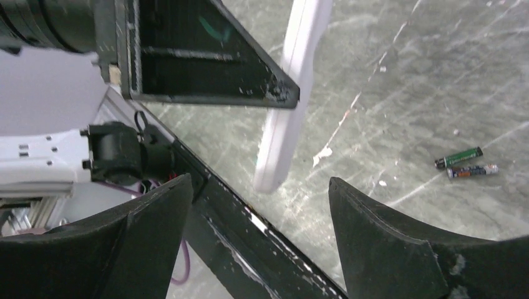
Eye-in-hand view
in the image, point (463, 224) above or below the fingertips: Below.
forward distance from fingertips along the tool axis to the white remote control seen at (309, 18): 5.7 cm.
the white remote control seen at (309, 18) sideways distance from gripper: 2.6 cm to the right.
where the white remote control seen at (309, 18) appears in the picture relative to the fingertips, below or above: Above.
